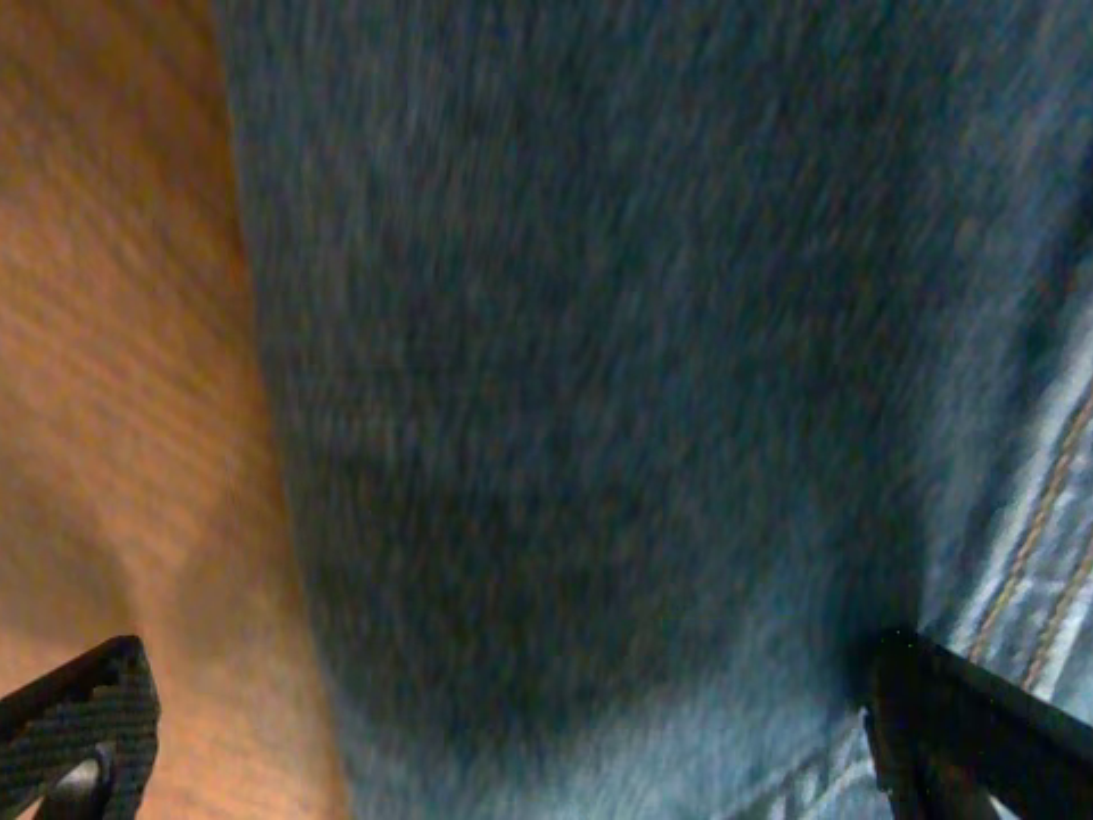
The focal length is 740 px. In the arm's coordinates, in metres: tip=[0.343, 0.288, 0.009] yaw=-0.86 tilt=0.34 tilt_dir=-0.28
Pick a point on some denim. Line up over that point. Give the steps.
Denim: at (752, 297)
Going straight down, the gripper lands at: (488, 622)
Offset right in the picture ≈ 0.035 m
Offset up in the picture ≈ 0.047 m
Picture right, in the arm's axes = (cos(yaw), sin(yaw)) = (cos(-0.86), sin(-0.86)) = (0.652, -0.758)
Picture up, in the arm's axes = (-sin(yaw), cos(yaw)) = (0.758, 0.652)
Move = offset right × picture right + offset up × picture up = 0.035 × (0.652, -0.758) + 0.047 × (0.758, 0.652) = (0.058, 0.004) m
Target = tip + move = (0.343, 0.288) + (0.058, 0.004) = (0.401, 0.292) m
Length of the move = √(0.058² + 0.004²) = 0.058 m
Lined up before the move (within 0.02 m)? 0.058 ≥ 0.02, so no
